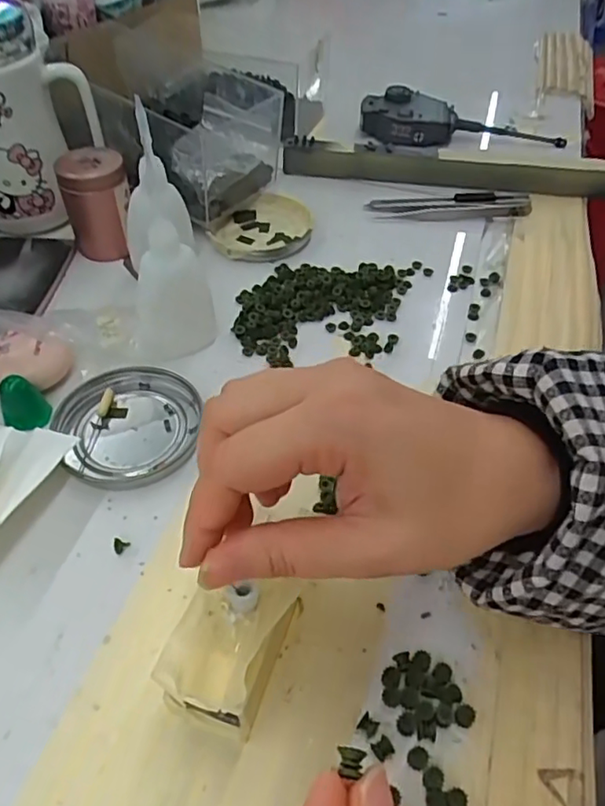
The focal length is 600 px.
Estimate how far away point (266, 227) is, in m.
0.45
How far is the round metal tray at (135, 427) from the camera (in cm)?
32.7
